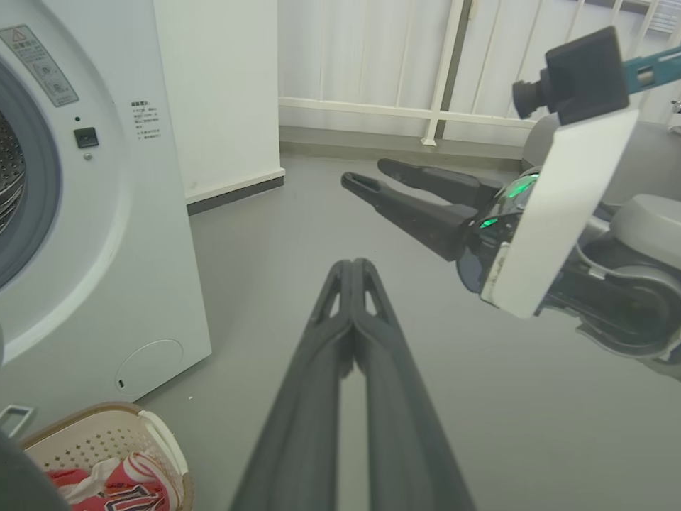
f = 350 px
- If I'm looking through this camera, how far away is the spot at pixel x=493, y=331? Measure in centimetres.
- The camera is separated from the spot at pixel x=493, y=331 by 86.9 cm.
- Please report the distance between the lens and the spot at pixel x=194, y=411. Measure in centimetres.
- From the lens, the spot at pixel x=194, y=411 is about 64.5 cm away.
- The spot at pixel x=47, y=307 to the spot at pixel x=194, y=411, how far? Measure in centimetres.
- Straight-line distance, the spot at pixel x=47, y=307 to the spot at pixel x=194, y=411: 30.4 cm.
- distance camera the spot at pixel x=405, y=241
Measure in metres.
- The spot at pixel x=405, y=241 is at a depth of 1.144 m.
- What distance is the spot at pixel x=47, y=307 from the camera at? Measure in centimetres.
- The z-distance from the camera to the spot at pixel x=47, y=307 is 46.2 cm.
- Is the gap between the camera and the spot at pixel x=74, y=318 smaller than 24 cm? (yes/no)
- No.
